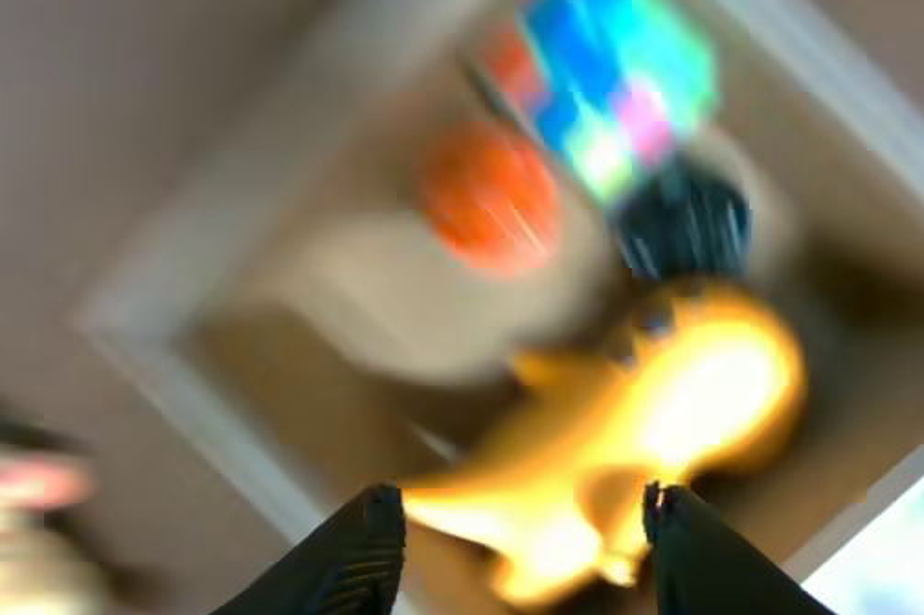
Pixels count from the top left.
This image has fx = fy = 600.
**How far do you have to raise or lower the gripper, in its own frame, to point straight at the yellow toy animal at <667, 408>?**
Move 4.3 centimeters down.

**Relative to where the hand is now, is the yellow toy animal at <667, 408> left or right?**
Right.

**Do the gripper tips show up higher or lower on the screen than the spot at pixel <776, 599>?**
The gripper tips are higher in the photo.

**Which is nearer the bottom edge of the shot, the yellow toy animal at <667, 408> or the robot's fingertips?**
The robot's fingertips are nearer the bottom of the shot than the yellow toy animal at <667, 408>.

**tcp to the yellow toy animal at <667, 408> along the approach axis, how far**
I'd say 8.9 centimeters.

